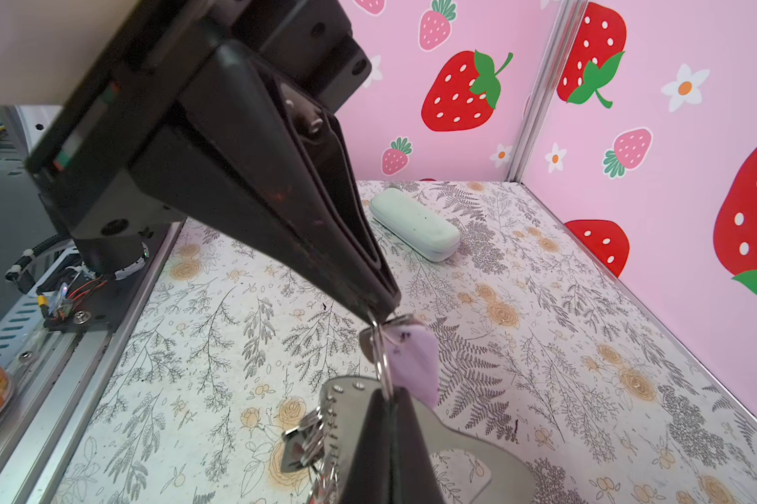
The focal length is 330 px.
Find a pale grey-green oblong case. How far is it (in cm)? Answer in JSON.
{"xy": [415, 223], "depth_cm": 54.6}
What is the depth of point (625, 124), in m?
0.582
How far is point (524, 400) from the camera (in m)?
0.372
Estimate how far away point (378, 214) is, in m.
0.599
